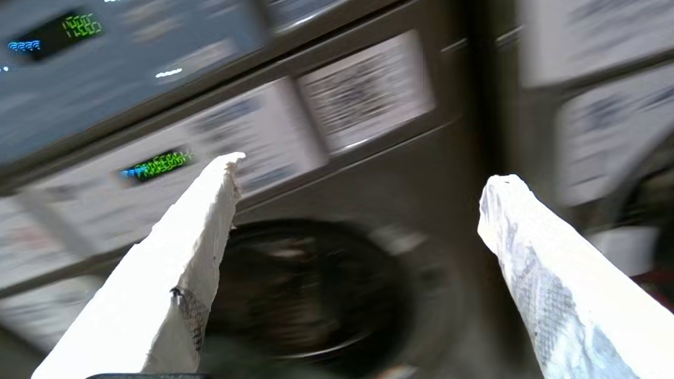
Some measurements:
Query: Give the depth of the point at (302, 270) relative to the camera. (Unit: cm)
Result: Maybe 53.6 cm.
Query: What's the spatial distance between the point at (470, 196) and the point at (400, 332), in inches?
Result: ~11.3 in
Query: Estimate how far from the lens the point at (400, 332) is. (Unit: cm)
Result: I'd say 66.0 cm.
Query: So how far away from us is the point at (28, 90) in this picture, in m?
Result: About 0.336 m.
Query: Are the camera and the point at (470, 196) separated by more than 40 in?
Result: no
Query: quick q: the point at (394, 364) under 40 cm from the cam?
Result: no
